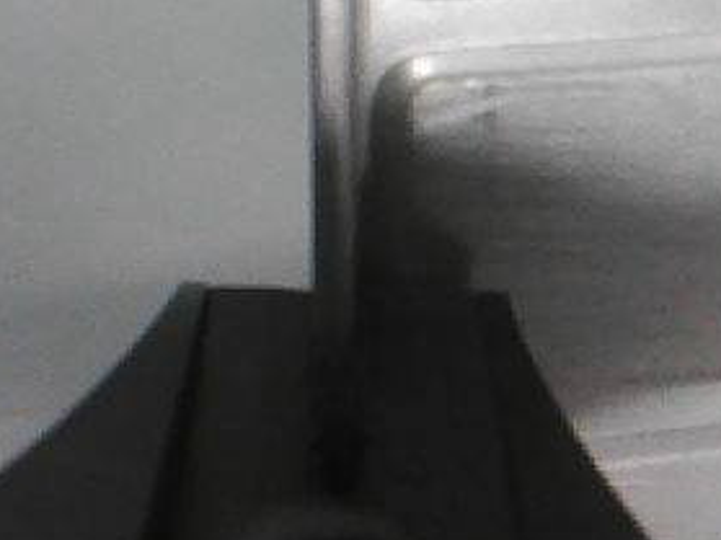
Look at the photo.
[request] the depth at point (301, 316)? Report lengths in cm. Format: JSON
[reply] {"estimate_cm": 11.4}
[request] I'm trying to figure out if point (347, 466) or point (678, 259) is closer to the camera. Which? Format: JSON
[reply] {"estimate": "point (347, 466)"}
[request] the depth at point (422, 153)? Report lengths in cm. Format: JSON
[reply] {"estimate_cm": 12.3}
[request] Give me the range from the camera to point (706, 321). Report lengths in cm. Format: JSON
[reply] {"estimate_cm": 14.3}
[request] What's the depth of point (11, 474) in this frame? Report lengths in cm. Format: JSON
[reply] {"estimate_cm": 8.5}
